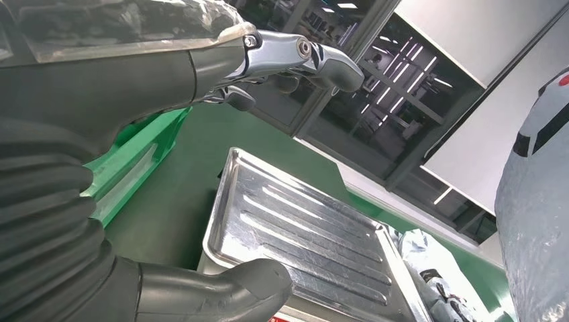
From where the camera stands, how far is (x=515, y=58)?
2644 mm

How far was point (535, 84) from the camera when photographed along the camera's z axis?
2.718 meters

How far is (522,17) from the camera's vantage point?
251.5 cm

